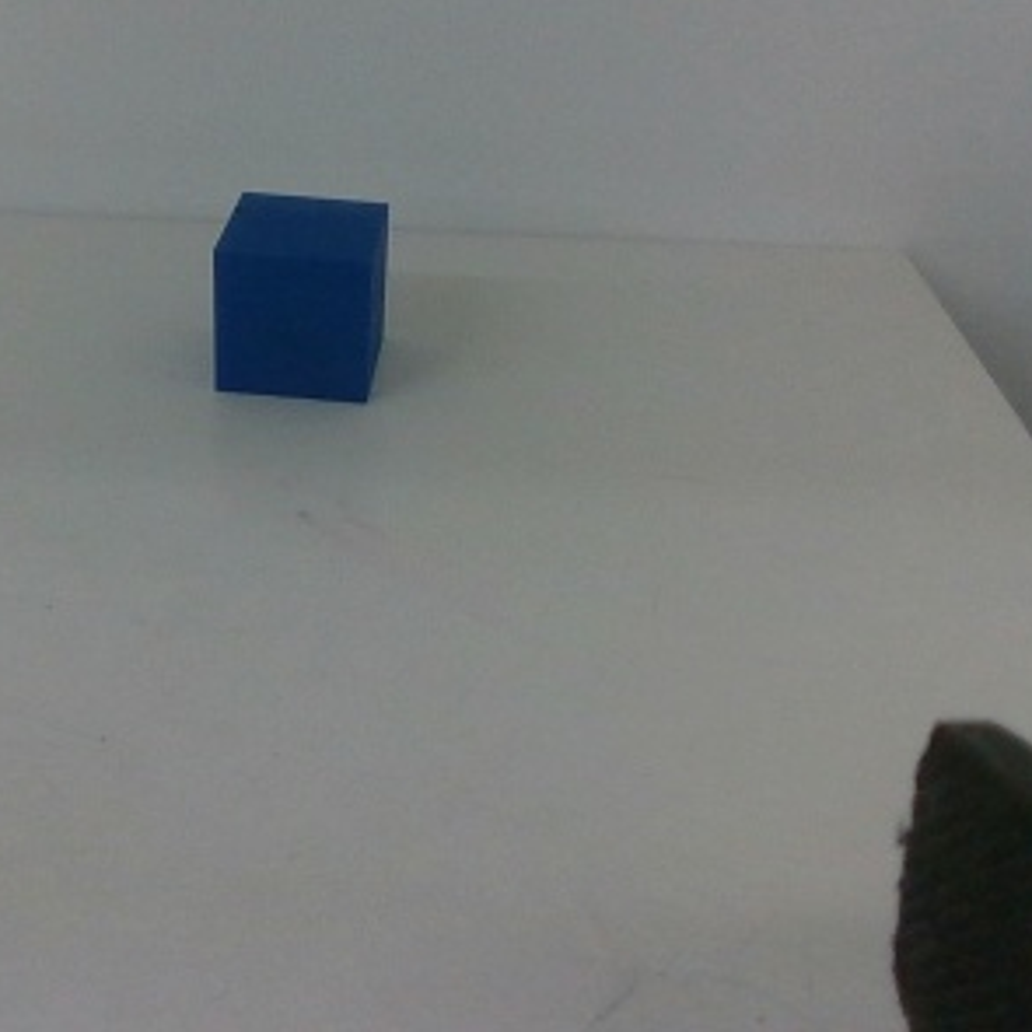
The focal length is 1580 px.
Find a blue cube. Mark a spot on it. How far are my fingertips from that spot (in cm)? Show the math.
Where the fingertips would meet: at (442, 820), depth ≈ 11.9 cm
Blue cube: at (302, 295), depth ≈ 49.0 cm
Forward = object depth - fingertip depth = 49.0 - 11.9 = 37.1 cm
Right of the fingertips ≈ -2.3 cm
Down from the fingertips ≈ -6.4 cm
Distance = √(forward² + right² + down²) = √(37.1² + (-2.3)² + (-6.4)²) = 37.7 cm
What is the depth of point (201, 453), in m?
0.48
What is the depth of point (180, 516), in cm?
45.0
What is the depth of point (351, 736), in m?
0.37
